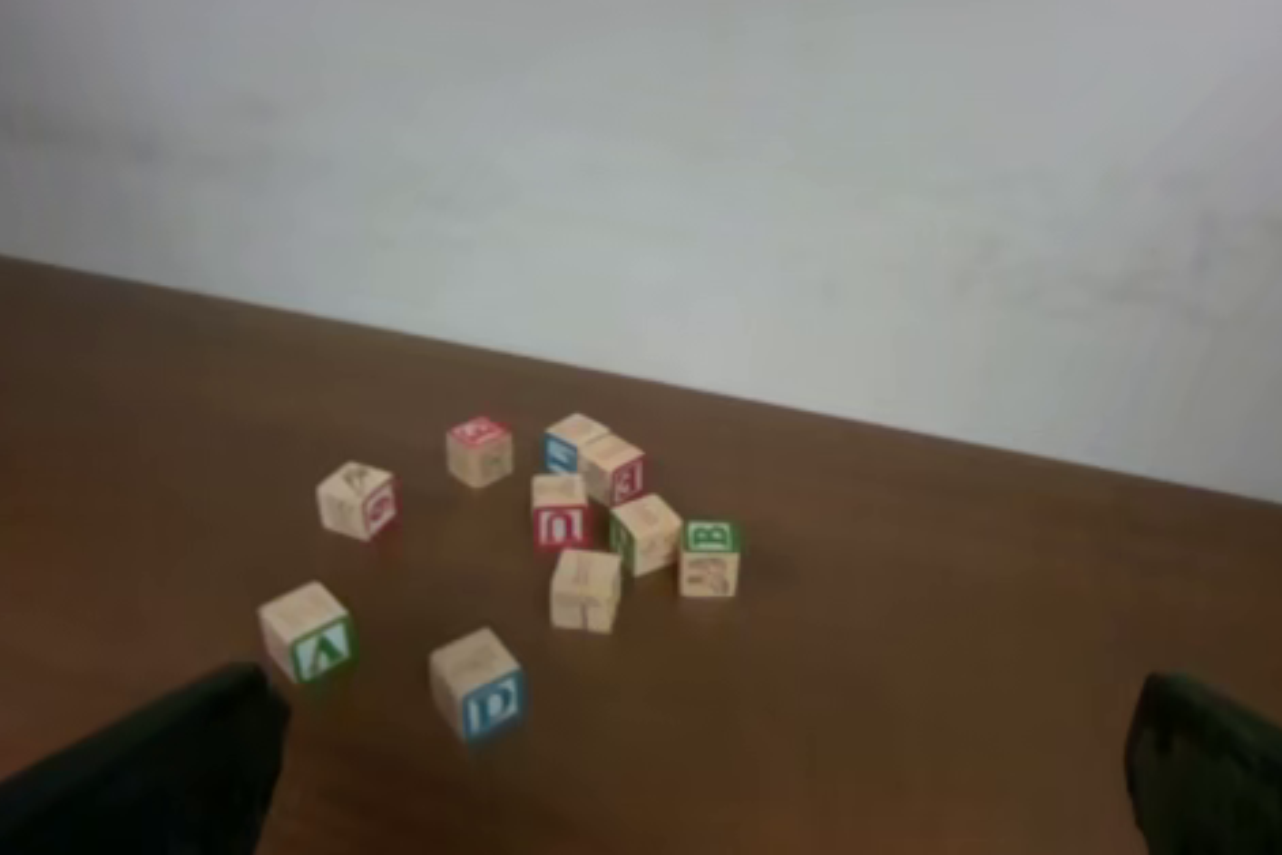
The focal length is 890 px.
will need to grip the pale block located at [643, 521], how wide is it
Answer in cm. 4.2 cm.
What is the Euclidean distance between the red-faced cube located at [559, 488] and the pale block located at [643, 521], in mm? 56 mm.
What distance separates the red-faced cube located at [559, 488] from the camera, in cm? 51.2 cm.
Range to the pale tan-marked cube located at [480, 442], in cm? 55.1 cm.
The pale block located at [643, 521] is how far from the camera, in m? 0.492 m.
